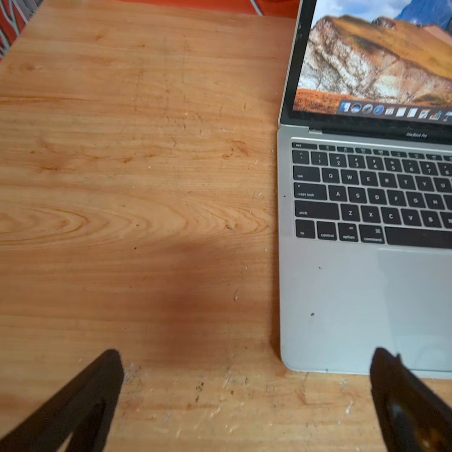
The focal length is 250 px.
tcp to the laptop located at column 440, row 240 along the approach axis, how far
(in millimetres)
132 mm

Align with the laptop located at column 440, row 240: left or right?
right

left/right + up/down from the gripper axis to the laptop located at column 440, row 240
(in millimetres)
178 mm to the right and 31 mm down

